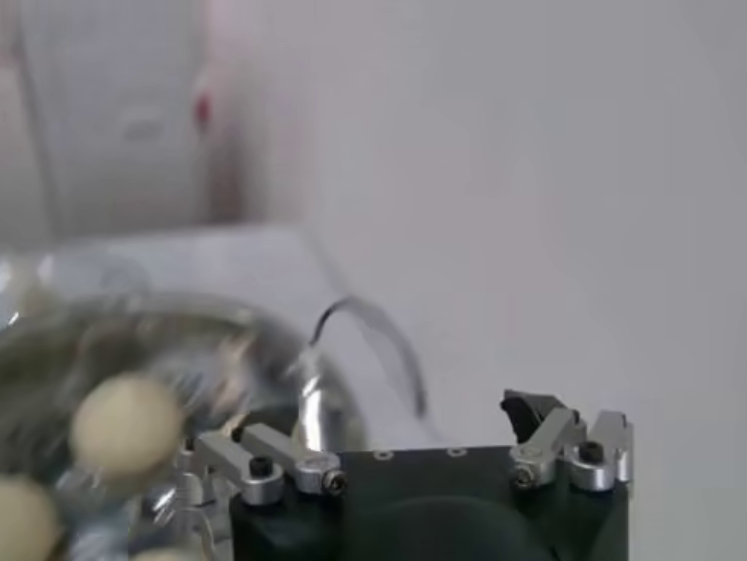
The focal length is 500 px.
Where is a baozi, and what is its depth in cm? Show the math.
Position in the image: (128, 424)
Opposite edges: (106, 382), (145, 472)
Size in the image = √((145 - 106)² + (472 - 382)²) = 98 px
Actual size ≈ 7.7 cm
Depth = focal length · actual size / size in the image = 500 · 7.7 / 98 = 39.3 cm
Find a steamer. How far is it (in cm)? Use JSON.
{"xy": [37, 328], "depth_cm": 38.4}
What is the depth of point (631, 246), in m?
0.335
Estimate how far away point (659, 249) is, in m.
0.319
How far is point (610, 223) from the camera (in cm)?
34.8
